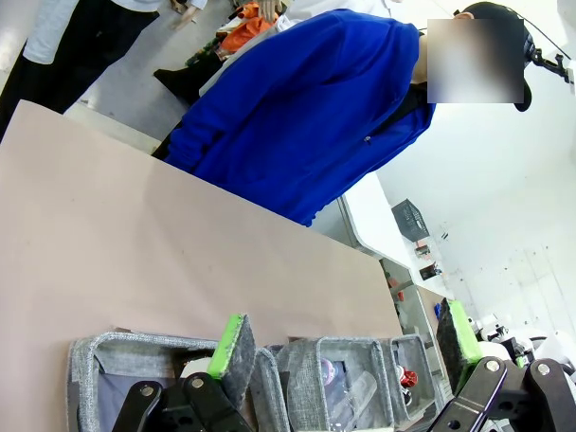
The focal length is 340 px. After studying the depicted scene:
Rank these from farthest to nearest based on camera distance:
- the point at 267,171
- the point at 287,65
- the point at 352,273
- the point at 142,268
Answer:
1. the point at 352,273
2. the point at 267,171
3. the point at 287,65
4. the point at 142,268

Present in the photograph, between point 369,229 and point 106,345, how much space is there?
3.227 ft

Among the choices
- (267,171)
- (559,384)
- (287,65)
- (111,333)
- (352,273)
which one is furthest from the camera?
(352,273)

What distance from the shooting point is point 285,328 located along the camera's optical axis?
0.588 m

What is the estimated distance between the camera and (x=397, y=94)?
60.1 centimetres

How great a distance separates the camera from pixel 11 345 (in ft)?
0.818

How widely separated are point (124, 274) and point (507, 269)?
2369 mm

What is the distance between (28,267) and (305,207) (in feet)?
1.912

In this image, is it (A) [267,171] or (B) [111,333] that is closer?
(B) [111,333]

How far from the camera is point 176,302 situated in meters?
0.447

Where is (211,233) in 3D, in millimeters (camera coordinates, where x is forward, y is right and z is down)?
(554, -125, 29)

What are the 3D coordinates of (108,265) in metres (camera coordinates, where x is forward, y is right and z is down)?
(0.390, -0.227, 0.062)

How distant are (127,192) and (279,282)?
31.8 cm

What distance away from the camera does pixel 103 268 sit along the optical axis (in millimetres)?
383

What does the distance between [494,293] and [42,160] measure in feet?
8.121

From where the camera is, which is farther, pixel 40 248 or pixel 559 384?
pixel 40 248

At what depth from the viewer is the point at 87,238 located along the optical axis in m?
0.382

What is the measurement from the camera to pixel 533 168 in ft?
6.711

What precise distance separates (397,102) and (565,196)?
215.1 cm

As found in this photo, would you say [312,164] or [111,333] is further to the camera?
[312,164]

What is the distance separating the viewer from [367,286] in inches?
35.33

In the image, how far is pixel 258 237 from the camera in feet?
2.096

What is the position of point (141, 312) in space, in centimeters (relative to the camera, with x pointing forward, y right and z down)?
(39.9, -18.6, 12.2)
